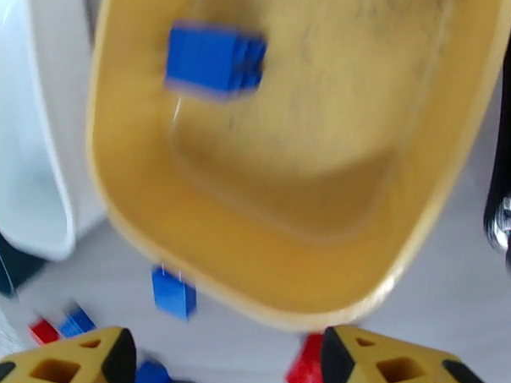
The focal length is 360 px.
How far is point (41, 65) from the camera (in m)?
0.185
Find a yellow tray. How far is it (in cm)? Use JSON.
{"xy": [151, 239], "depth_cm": 17.7}
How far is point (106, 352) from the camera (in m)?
0.072
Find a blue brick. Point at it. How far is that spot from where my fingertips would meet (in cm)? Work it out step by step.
Where the fingertips would meet: at (243, 346), depth ≈ 9.0 cm
Blue brick: at (215, 59), depth ≈ 16.2 cm
Ahead = object depth - fingertip depth = 16.2 - 9.0 = 7.2 cm
Right of the fingertips ≈ -1.1 cm
Down from the fingertips ≈ -10.0 cm
Total distance = √(ahead² + right² + down²) = √(7.2² + (-1.1)² + (-10.0)²) = 12.4 cm
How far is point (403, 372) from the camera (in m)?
0.067
